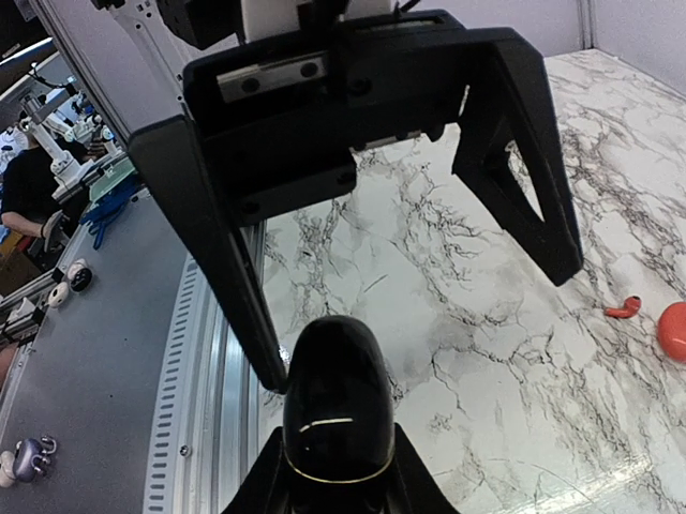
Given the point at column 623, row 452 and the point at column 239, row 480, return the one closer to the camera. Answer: It's the point at column 623, row 452.
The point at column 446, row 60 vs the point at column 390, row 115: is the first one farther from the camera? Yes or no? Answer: No
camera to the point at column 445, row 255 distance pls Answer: Maybe 34.3 cm.
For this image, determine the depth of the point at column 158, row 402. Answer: That's 33.8 cm.
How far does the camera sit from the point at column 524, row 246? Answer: 11.9 cm or so.
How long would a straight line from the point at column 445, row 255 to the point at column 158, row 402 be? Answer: About 32.9 cm apart.
